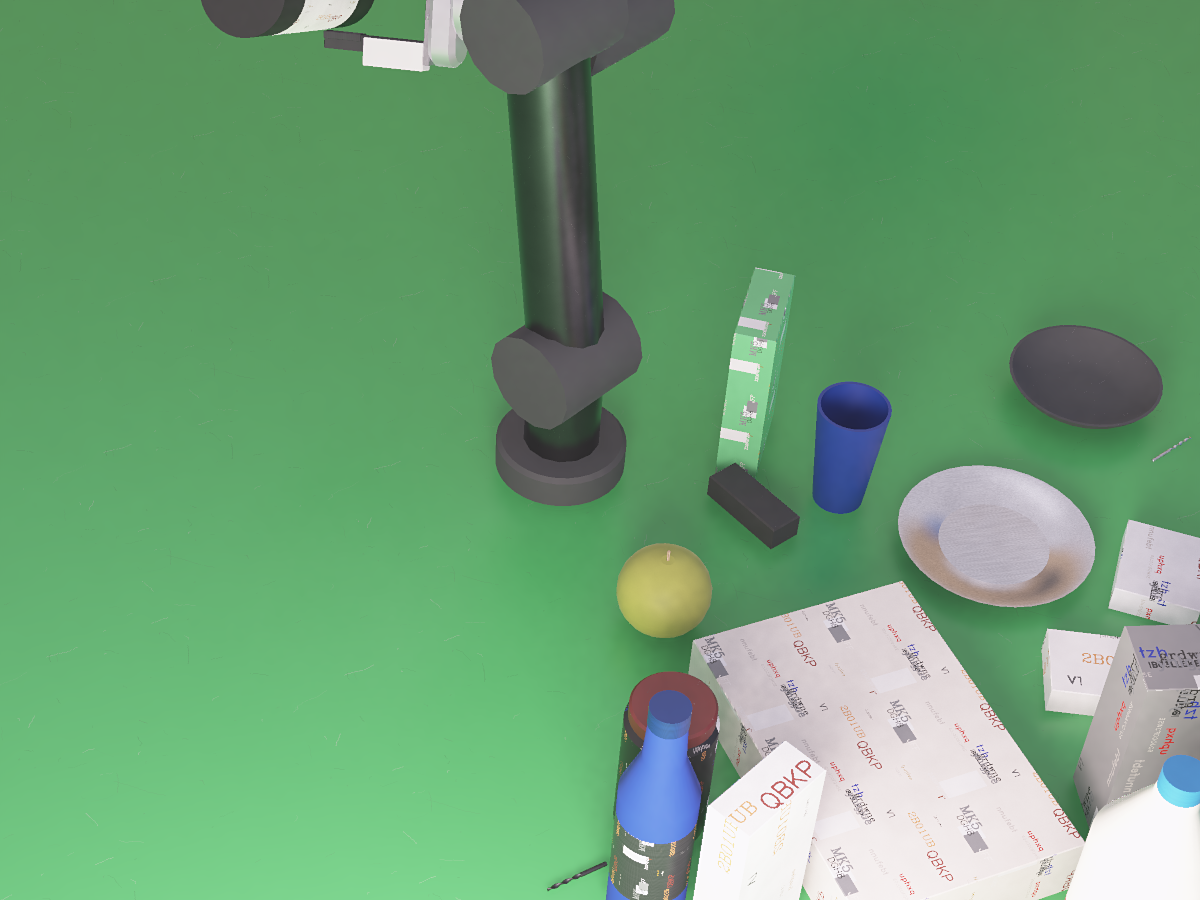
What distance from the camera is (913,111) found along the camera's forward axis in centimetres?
244.3

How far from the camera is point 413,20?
8.251 ft

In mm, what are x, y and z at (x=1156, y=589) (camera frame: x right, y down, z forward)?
(483, 121, 1888)

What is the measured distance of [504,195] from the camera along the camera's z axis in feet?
7.491

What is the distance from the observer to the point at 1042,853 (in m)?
1.636

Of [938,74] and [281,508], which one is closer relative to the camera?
[281,508]

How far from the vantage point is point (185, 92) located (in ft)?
7.817

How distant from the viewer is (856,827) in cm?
164.3

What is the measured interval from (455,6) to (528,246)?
0.210 meters

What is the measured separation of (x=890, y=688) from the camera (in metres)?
1.745

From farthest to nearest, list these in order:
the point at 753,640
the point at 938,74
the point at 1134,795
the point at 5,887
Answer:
the point at 938,74 > the point at 753,640 > the point at 5,887 > the point at 1134,795

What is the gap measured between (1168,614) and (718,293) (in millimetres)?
566

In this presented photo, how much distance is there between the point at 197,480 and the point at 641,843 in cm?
61.1

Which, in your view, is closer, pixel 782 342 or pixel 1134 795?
pixel 1134 795

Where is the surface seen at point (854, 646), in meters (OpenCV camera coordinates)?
(0.208, 0.161, 1.776)

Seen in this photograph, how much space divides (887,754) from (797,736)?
7.1 cm

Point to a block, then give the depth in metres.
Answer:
(753,505), 1.934 metres

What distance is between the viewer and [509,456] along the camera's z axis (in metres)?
1.946
